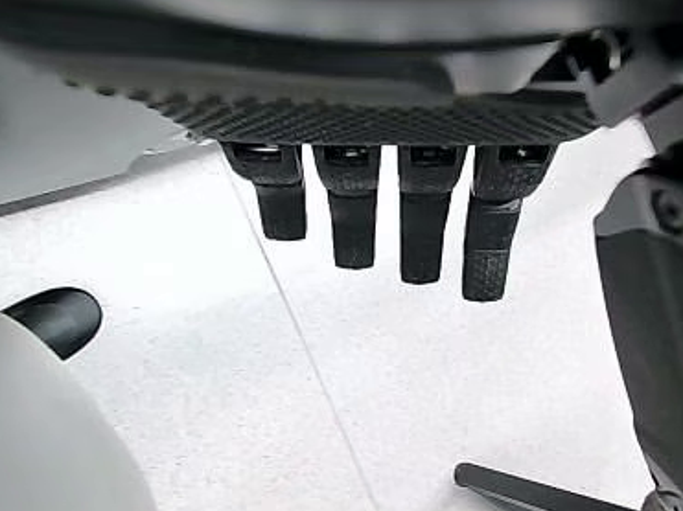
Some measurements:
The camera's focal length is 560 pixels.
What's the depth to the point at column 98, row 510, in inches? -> About 5.8 inches
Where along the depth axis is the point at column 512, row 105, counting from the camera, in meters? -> About 0.079 meters
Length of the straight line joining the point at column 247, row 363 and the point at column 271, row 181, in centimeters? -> About 49.9 centimeters
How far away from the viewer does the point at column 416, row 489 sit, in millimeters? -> About 683 millimeters
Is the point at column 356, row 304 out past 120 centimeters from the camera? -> No
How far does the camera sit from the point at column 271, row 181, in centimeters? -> About 14.5 centimeters
